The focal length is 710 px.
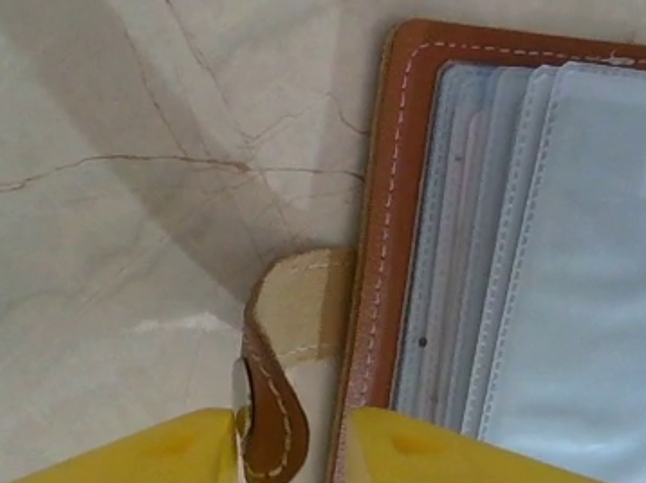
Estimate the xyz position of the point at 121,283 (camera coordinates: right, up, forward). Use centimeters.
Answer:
(-3.4, -0.7, 11.9)

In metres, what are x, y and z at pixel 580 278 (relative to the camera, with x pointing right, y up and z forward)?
(0.047, -0.007, 0.132)

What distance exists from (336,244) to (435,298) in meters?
0.020

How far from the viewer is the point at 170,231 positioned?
118 mm

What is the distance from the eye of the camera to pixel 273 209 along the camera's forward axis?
12.3 centimetres

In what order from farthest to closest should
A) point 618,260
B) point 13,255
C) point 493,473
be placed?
point 618,260
point 13,255
point 493,473

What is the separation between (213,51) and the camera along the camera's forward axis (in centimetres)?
11.1

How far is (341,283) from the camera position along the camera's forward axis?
130 mm

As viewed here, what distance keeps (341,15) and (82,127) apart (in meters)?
0.046

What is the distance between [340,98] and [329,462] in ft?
0.232

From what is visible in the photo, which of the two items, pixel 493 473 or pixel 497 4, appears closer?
pixel 493 473

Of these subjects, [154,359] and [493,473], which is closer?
[493,473]

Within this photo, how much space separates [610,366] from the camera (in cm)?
14.0

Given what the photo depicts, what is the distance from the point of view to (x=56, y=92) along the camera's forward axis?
0.346 feet

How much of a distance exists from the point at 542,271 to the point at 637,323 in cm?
2.5

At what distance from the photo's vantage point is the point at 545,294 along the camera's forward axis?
0.131 meters

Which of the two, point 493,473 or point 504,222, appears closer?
point 493,473

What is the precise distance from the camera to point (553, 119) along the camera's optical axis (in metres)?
0.117

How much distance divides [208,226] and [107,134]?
0.91 inches

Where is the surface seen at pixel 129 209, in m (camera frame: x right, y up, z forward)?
(-0.032, 0.005, 0.115)

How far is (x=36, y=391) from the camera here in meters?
0.120

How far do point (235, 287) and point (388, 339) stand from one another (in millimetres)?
30

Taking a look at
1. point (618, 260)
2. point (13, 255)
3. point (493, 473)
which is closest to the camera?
point (493, 473)
